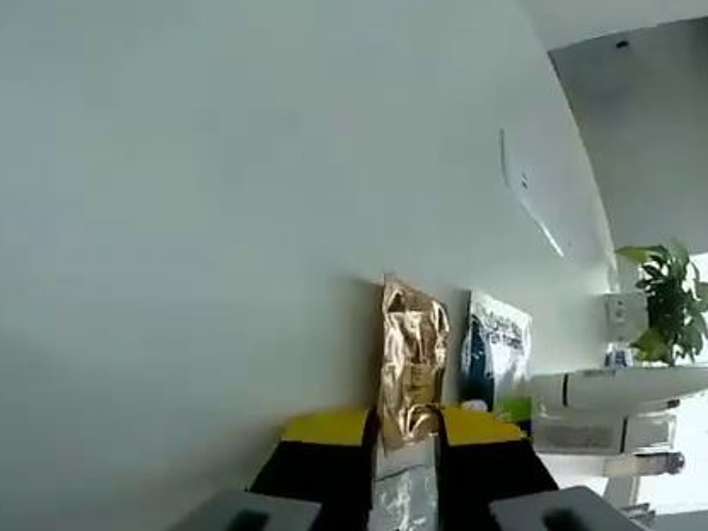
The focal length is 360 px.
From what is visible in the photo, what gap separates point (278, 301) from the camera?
105 millimetres

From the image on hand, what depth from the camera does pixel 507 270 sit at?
23.9 cm

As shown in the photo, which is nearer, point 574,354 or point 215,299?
point 215,299

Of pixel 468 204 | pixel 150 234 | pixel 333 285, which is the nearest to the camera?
pixel 150 234

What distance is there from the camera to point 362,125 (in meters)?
0.14

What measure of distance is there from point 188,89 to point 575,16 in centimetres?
271.3

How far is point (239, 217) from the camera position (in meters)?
0.10

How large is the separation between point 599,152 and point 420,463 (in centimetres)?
282.4

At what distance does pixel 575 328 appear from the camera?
1.385 feet

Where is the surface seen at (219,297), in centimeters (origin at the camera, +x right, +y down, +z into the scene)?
(-3.6, 0.9, 9.1)

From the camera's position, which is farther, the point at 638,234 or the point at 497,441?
the point at 638,234

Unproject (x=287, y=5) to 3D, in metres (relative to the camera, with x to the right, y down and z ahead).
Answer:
(-0.030, -0.101, 0.114)

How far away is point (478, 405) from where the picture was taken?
174mm

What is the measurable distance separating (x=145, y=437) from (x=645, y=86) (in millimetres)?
3276

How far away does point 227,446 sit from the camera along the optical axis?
0.09m

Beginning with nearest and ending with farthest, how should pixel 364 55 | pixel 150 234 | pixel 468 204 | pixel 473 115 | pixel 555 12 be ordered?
1. pixel 150 234
2. pixel 364 55
3. pixel 468 204
4. pixel 473 115
5. pixel 555 12

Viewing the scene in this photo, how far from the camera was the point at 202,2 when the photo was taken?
0.286 ft

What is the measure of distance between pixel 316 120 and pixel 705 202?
9.031 feet

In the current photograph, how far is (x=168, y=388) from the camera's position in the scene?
0.254 ft

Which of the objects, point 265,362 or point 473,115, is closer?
point 265,362

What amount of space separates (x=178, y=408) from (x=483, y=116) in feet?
0.87

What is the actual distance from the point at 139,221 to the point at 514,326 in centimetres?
22.9

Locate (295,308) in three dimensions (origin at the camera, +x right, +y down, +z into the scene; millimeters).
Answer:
(-18, 13, 109)
